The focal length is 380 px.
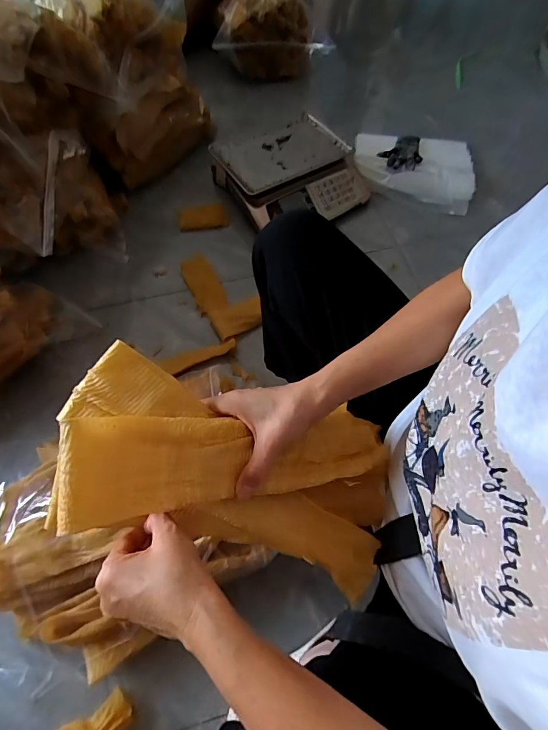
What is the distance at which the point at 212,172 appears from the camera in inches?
42.94

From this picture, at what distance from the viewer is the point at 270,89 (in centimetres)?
135.7

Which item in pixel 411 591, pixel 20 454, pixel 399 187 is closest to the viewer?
pixel 411 591

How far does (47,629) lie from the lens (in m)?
0.58

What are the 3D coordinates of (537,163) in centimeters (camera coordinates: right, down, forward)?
(81.2, -62.4, 113.8)

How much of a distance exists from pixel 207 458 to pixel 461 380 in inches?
8.51

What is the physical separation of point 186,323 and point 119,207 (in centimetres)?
40.0

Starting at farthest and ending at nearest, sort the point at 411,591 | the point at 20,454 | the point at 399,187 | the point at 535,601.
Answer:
the point at 399,187 → the point at 20,454 → the point at 411,591 → the point at 535,601

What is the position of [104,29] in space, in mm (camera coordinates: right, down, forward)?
(-424, -840, 917)

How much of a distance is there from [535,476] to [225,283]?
32.91 inches

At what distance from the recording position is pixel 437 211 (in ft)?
3.30

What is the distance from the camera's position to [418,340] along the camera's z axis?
1.221 ft

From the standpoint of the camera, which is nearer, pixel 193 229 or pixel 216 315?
pixel 216 315

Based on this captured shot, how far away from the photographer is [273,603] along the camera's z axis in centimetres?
65.7

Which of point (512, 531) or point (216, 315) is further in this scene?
point (216, 315)

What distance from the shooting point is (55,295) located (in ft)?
2.87

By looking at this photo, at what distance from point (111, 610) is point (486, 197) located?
126.6 cm

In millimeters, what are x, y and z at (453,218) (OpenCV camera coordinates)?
(478, -393, 995)

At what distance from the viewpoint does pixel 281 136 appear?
40.76 inches

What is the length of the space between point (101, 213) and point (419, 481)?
0.99 m

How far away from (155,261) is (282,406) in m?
0.74

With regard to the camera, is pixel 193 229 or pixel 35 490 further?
pixel 193 229

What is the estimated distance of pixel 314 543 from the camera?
37.4 centimetres
